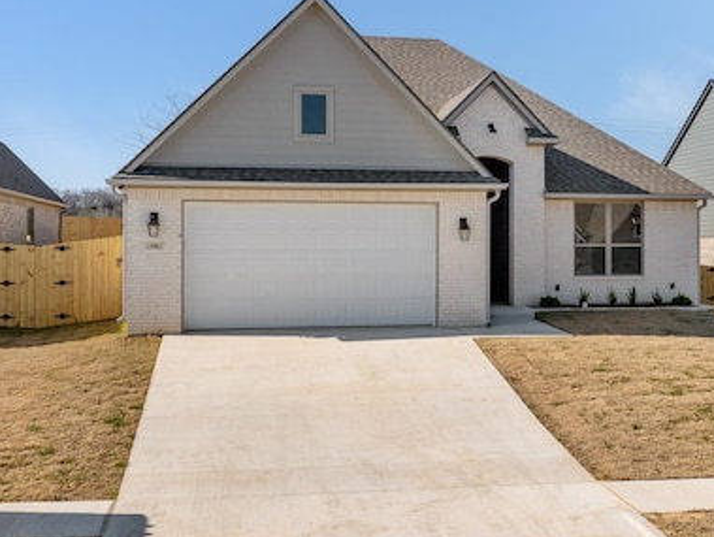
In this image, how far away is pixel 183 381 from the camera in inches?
461

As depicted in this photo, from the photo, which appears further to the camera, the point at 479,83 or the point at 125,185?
the point at 479,83

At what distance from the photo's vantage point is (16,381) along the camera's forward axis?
11.9m

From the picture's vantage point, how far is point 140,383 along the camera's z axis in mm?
11575

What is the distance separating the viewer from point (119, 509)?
292 inches

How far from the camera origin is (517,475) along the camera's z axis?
317 inches

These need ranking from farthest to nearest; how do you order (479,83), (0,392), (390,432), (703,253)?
(703,253) → (479,83) → (0,392) → (390,432)

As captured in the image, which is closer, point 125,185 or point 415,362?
point 415,362

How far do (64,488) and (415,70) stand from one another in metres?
16.5

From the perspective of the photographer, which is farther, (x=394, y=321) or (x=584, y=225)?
(x=584, y=225)

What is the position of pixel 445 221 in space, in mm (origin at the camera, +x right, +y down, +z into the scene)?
(1933, -1026, 15441)

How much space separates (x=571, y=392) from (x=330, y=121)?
8.18m

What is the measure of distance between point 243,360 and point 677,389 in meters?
7.11

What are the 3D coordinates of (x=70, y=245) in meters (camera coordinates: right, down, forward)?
(-6.74, -0.58, 17.97)

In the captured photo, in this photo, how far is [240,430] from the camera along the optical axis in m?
9.71

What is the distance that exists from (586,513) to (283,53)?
11.8 meters

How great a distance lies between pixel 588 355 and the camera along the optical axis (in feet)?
41.1

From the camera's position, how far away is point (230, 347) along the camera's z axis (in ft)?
44.9

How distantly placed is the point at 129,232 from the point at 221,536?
940 cm

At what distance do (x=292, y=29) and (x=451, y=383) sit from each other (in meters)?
8.65

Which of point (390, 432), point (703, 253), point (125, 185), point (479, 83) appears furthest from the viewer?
point (703, 253)

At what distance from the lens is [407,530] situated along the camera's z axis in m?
6.73

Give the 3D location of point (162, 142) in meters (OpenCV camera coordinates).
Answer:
(-4.01, -2.66, 15.43)
